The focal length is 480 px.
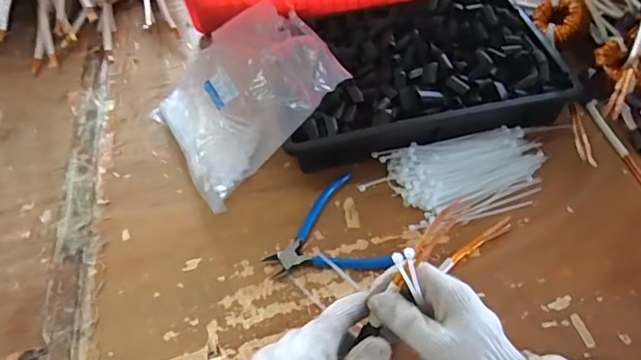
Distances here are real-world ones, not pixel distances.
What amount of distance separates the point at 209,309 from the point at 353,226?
0.17 meters

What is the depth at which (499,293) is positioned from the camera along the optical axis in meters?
0.47

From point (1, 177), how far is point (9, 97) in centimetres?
15.4

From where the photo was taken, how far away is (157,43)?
77.3 cm

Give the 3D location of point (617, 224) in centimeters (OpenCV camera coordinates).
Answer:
(33.2, 5.0, 50.6)

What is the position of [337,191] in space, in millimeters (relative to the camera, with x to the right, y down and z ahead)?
(21, 13, 563)

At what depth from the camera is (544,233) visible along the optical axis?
50.9cm

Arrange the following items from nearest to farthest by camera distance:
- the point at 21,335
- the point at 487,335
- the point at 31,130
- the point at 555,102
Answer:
the point at 487,335, the point at 21,335, the point at 555,102, the point at 31,130

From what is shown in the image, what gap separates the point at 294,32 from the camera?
0.61 meters

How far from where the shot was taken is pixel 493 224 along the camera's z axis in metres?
0.52

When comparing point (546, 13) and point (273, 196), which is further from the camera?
point (546, 13)

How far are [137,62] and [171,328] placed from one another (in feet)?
1.44

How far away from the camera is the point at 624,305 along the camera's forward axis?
0.45 metres

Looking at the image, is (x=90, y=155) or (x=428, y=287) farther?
(x=90, y=155)

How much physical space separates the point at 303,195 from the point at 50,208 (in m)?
0.29

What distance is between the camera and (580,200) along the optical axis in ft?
1.73

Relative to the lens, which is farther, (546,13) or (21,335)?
(546,13)

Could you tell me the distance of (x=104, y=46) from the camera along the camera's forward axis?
0.77 m

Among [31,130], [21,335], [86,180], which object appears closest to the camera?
[21,335]

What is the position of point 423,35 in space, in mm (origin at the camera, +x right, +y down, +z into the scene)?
(140, -196, 635)

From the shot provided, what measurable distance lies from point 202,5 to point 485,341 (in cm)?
61.2

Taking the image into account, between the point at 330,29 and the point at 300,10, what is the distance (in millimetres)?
92

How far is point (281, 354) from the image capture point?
365 millimetres
